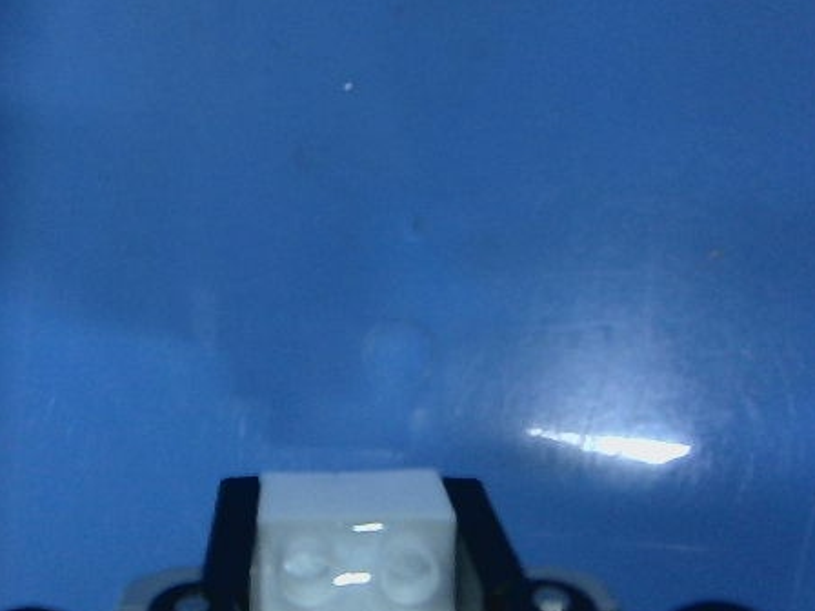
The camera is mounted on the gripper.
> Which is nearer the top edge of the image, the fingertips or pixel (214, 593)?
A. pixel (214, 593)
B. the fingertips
B
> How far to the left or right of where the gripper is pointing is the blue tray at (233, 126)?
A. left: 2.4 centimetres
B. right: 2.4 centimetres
A
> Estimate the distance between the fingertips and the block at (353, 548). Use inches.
0.6 inches
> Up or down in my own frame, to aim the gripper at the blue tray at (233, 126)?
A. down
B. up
B
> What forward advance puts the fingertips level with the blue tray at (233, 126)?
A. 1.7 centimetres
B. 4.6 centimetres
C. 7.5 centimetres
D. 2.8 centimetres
A
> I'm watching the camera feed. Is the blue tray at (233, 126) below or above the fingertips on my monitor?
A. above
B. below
A
